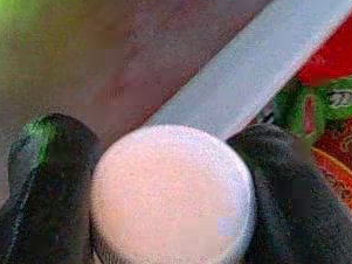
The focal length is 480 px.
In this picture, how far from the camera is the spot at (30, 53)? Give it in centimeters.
26.9 centimeters.

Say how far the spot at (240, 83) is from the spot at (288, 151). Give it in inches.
5.5 inches.

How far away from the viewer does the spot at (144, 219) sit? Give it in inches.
3.0 inches.

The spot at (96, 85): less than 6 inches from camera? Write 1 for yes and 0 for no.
0

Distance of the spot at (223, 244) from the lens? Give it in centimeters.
7.5 centimeters.

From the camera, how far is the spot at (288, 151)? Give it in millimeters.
87 millimeters.

